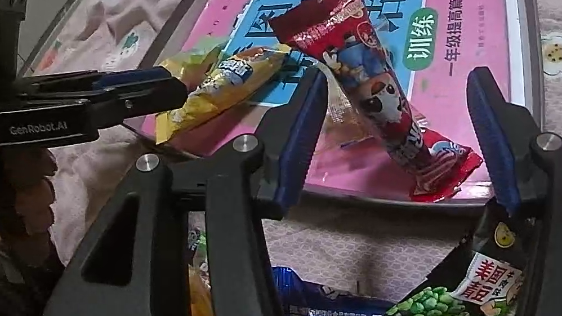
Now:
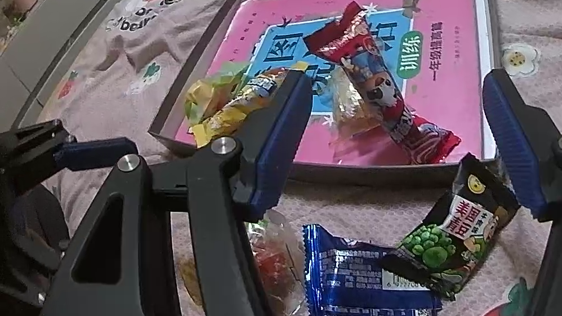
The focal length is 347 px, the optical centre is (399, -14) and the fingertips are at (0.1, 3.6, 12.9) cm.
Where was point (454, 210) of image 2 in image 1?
[472, 273]
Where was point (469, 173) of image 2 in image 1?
[496, 222]
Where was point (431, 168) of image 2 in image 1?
[443, 207]
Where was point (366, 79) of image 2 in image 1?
[360, 84]
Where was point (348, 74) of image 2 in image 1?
[333, 74]
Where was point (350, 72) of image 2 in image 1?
[335, 73]
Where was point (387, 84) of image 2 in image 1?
[389, 92]
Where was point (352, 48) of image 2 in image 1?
[340, 39]
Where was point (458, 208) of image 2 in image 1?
[478, 269]
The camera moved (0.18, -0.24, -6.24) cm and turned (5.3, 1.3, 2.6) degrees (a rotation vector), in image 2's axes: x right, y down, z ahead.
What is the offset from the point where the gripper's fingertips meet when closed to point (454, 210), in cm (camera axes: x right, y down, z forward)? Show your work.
In image 1: (472, 273)
Lens distortion: too large to triangulate
Depth ≈ 14.2 cm
Right of the camera ≈ 2.7 cm
Down from the camera ≈ 11.0 cm
Offset = (right, down, depth) − fingertips = (2.7, 11.0, 14.2) − (0.1, 3.6, 12.9) = (2.6, 7.4, 1.3) cm
Is that point where the fingertips would close? no
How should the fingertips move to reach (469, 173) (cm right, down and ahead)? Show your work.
In image 1: (496, 222)
Lens distortion: too large to triangulate
Depth ≈ 15.9 cm
Right of the camera ≈ 3.6 cm
Down from the camera ≈ 9.8 cm
Offset = (right, down, depth) − fingertips = (3.6, 9.8, 15.9) − (0.1, 3.6, 12.9) = (3.5, 6.2, 3.0) cm
Is that point where the fingertips would close? no
